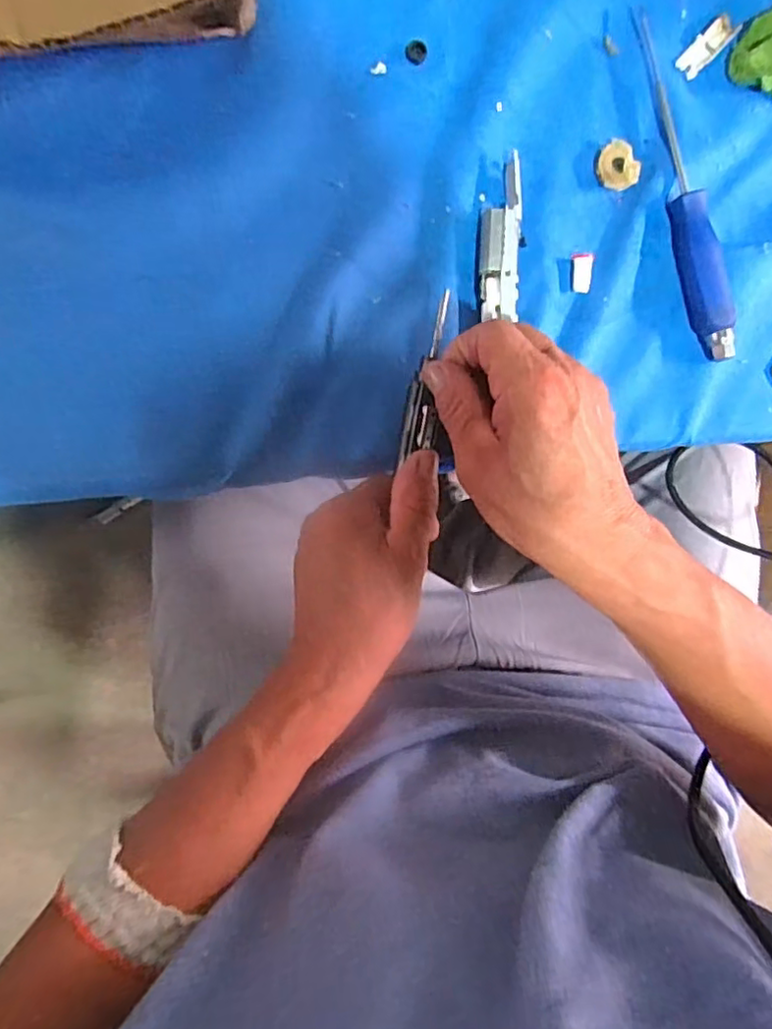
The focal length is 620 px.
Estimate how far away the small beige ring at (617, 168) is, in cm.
33.7
